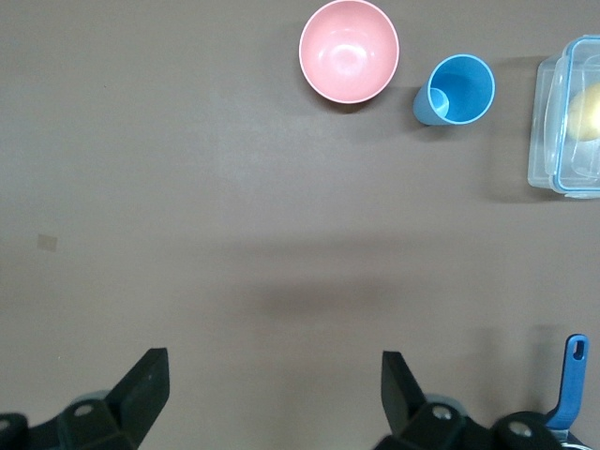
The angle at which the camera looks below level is 83 degrees.
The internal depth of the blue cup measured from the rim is 10.1cm.
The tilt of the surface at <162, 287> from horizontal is 0 degrees.
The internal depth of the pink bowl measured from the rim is 3.8cm.
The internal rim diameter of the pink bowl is 12.9cm.
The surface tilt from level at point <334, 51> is 13 degrees.
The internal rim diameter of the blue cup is 7.8cm.
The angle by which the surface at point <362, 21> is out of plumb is 41 degrees.
